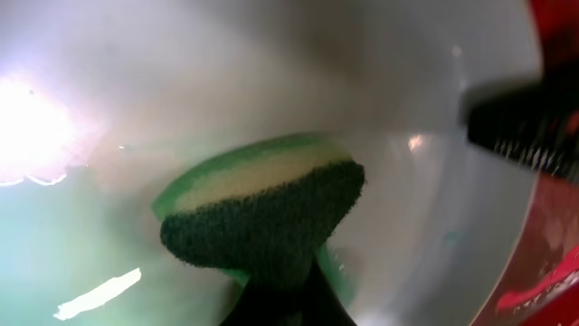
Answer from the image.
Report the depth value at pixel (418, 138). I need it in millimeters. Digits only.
102
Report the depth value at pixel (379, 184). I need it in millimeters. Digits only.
105
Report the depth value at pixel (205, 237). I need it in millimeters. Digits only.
85
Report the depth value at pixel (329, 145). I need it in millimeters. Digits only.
93
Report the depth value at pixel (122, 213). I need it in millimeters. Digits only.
82
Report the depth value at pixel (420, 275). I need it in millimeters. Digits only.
122
